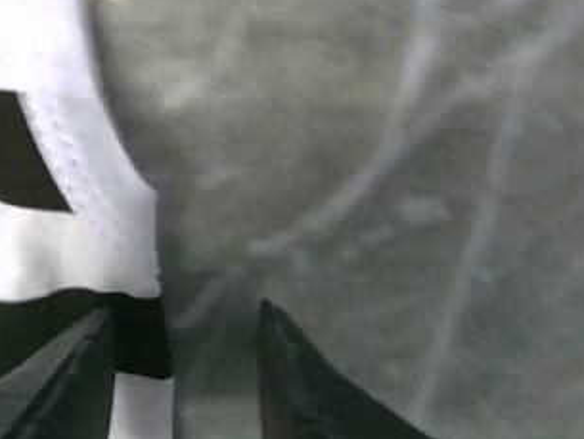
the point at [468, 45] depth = 5.4 inches
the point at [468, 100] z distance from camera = 5.5 inches
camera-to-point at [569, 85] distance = 5.5 inches
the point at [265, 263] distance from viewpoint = 5.8 inches
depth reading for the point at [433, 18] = 5.3 inches
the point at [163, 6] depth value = 5.2 inches
